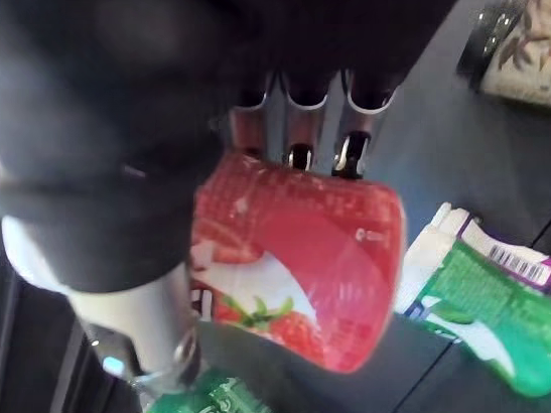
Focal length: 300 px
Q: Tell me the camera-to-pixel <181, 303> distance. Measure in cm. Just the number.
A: 7.7
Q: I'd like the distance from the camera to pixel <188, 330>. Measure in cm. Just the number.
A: 8.3
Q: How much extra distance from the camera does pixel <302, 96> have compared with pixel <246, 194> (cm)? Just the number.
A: 2.1
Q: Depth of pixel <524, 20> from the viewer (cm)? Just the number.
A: 18.5
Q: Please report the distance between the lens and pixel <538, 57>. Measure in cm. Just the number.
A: 18.7
